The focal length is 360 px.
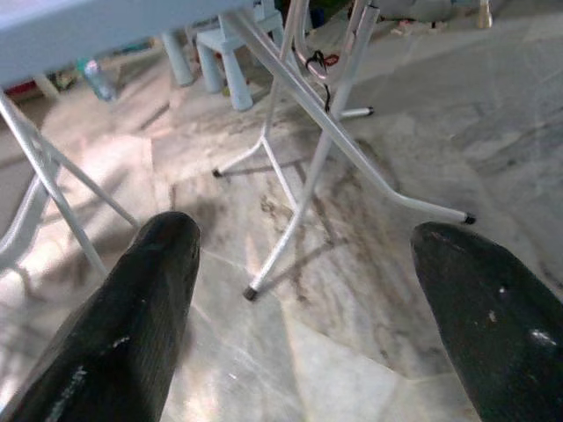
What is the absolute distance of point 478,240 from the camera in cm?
8.2

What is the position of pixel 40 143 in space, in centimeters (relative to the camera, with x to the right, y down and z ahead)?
(-51.8, -14.0, 74.5)

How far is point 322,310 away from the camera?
0.84m

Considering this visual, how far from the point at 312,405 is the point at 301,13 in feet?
2.74

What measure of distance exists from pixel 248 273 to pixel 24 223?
1.637ft

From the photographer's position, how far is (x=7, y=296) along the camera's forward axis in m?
1.05

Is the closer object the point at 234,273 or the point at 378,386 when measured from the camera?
the point at 378,386

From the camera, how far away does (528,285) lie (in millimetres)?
66

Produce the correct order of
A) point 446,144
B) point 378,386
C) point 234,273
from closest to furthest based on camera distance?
point 378,386, point 234,273, point 446,144

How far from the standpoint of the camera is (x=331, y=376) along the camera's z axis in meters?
0.74

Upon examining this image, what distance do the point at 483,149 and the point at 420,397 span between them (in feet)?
2.38

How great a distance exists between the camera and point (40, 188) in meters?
0.72

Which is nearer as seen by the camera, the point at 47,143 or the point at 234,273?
the point at 47,143

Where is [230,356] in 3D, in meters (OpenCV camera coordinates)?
(-0.128, 0.333, 0.810)

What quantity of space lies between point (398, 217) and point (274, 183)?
1.299 ft

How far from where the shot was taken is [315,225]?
99.3cm

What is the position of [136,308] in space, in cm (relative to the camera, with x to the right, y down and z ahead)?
(-2.6, 1.7, 6.2)

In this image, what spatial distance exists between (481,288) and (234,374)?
80.7 centimetres

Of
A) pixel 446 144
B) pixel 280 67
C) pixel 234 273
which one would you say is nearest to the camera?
pixel 280 67

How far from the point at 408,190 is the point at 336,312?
41.3 centimetres

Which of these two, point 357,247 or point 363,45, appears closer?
point 363,45

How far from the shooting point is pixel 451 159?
1.05 metres

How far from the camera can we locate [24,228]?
637 mm
